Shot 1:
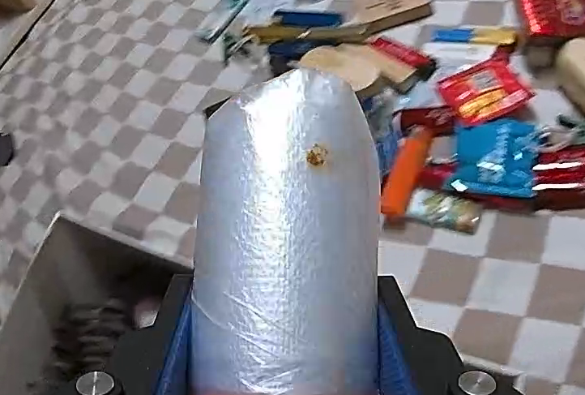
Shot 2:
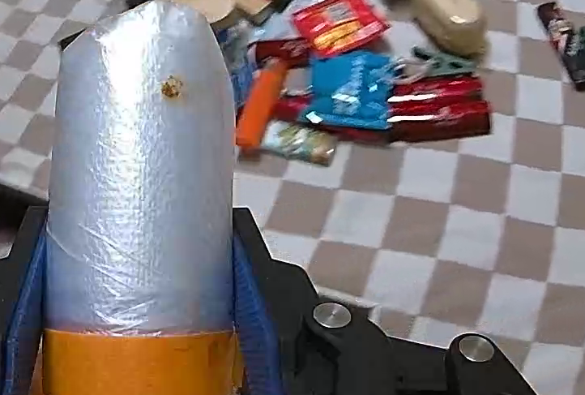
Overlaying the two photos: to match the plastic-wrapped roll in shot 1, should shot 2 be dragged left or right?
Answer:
right
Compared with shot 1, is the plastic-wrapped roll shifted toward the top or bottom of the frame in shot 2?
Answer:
top
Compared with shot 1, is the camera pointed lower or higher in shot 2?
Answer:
lower
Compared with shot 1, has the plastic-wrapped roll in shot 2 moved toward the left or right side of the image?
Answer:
left
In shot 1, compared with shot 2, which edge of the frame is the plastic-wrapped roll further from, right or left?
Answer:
left
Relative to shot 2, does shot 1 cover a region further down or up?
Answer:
up
